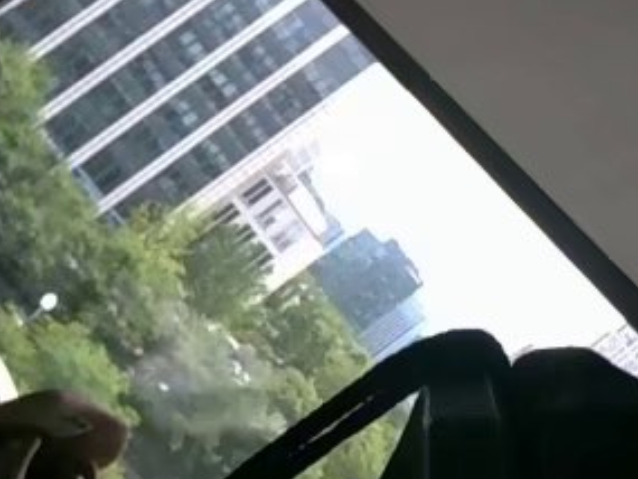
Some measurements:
Is the surface at (x=428, y=7) nearer the camera than the surface at (x=551, y=368), or is it the reverse? the surface at (x=551, y=368)
is the camera less than 1 m away from the surface at (x=513, y=104)
Write 1 for yes and 0 for no. 1
What's the range from the camera to the surface at (x=457, y=92)? 0.778 m, roughly.
How far away from the viewer does the surface at (x=408, y=446) sit? Close to 0.074 m.
